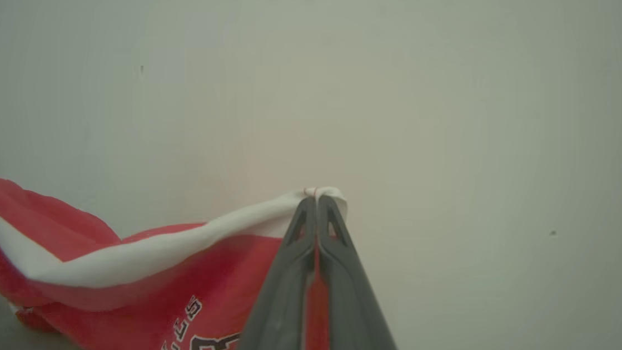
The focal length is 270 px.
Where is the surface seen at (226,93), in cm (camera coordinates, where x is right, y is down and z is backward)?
(-11.6, -11.1, -39.0)

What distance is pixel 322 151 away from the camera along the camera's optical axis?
0.366 metres

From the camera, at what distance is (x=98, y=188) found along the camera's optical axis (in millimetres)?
454

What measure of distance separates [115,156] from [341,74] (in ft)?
1.218

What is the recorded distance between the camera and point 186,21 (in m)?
0.393

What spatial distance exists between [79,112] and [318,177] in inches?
15.79

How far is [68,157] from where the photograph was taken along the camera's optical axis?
1.515 feet

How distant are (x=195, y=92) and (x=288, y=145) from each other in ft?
0.507

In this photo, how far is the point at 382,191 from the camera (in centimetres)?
35.3

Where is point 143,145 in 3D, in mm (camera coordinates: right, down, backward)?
(-255, -44, -427)

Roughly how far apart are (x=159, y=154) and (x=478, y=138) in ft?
1.465

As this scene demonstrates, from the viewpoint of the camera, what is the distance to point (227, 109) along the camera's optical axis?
15.41 inches

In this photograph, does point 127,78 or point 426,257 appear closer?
point 426,257

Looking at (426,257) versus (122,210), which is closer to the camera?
(426,257)

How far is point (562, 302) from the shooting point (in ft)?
1.017

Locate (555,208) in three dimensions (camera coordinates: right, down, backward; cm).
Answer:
(30.2, 4.1, -30.7)

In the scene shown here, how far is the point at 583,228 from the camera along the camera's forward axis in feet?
0.984

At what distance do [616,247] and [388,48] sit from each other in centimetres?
38.0

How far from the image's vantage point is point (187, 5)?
15.39 inches

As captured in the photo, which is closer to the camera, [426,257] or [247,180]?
[426,257]

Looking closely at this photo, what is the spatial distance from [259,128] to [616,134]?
1.443 feet
